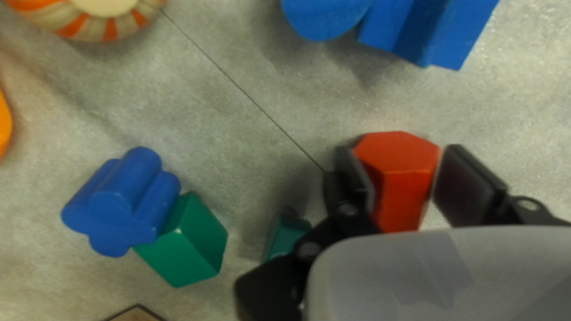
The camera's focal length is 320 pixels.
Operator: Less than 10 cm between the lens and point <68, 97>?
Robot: no
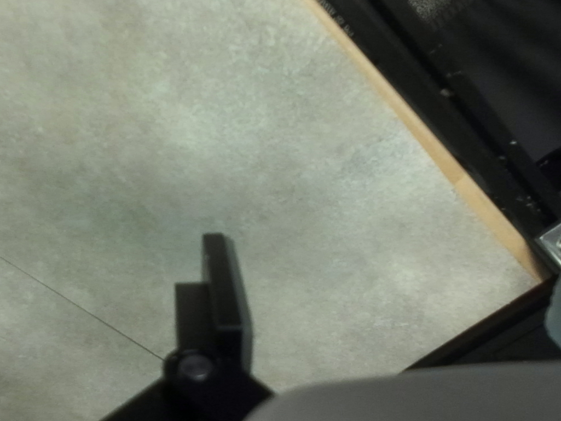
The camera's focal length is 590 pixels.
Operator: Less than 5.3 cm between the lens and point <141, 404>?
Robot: no
